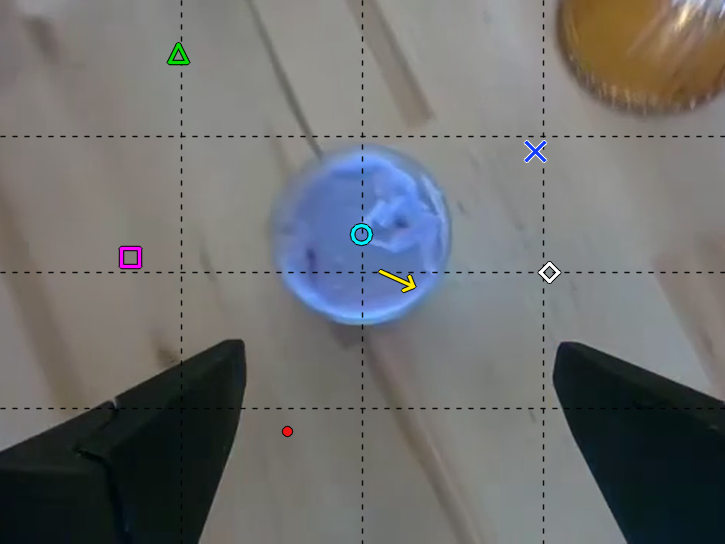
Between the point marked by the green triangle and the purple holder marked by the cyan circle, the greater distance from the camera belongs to the point marked by the green triangle.
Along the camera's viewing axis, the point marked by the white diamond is 17.8cm out.
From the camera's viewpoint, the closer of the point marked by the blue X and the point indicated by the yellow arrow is the point indicated by the yellow arrow.
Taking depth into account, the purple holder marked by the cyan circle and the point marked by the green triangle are 12.0cm apart.
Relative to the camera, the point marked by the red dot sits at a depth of 17.8cm.
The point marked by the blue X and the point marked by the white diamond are 4.6cm apart.
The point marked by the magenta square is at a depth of 19.1cm.
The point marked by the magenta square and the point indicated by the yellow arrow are 11.6cm apart.
